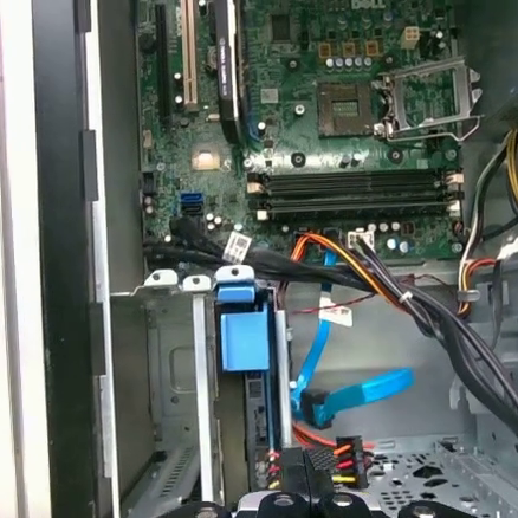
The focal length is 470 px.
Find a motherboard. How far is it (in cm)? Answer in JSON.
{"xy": [296, 117], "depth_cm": 36.0}
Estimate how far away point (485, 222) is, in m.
0.37
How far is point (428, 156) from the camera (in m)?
0.36
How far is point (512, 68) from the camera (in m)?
0.29
